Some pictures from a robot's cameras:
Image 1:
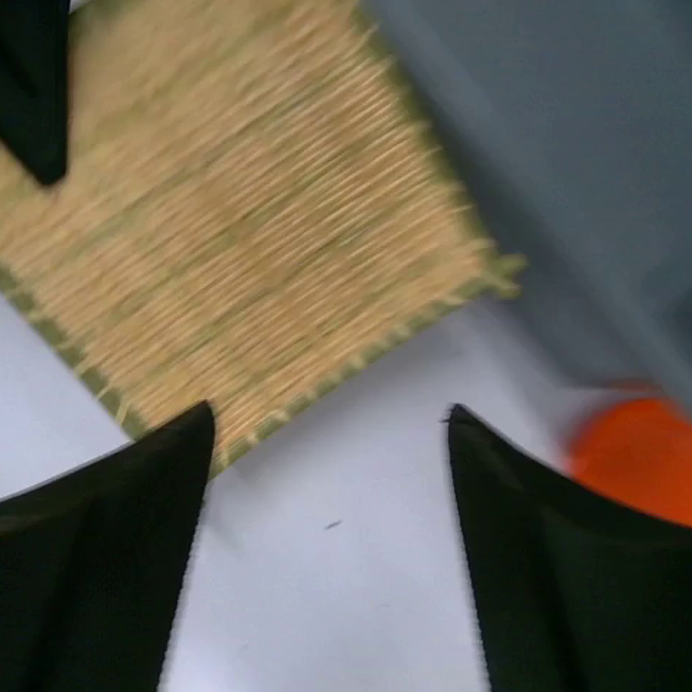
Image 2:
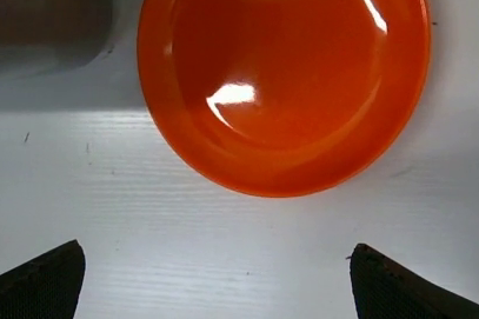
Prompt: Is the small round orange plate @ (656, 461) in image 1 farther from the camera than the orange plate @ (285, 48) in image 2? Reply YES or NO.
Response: YES.

